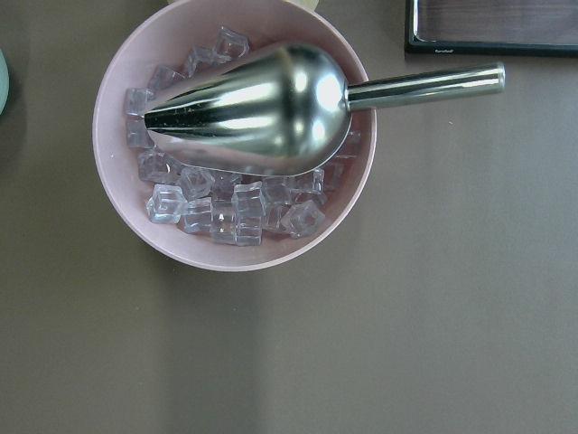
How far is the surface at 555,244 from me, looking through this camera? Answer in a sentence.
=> The camera is separated from the surface at 555,244 by 37.7 centimetres.
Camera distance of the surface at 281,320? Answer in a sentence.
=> The camera's distance to the surface at 281,320 comes out to 38.4 centimetres.
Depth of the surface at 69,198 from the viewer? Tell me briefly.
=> The surface at 69,198 is at a depth of 39.5 centimetres.
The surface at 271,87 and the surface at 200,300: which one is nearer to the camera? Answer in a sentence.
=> Measured from the camera, the closer of the surface at 271,87 and the surface at 200,300 is the surface at 271,87.
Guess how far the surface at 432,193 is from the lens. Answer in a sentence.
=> The range from the camera to the surface at 432,193 is 38.2 centimetres.
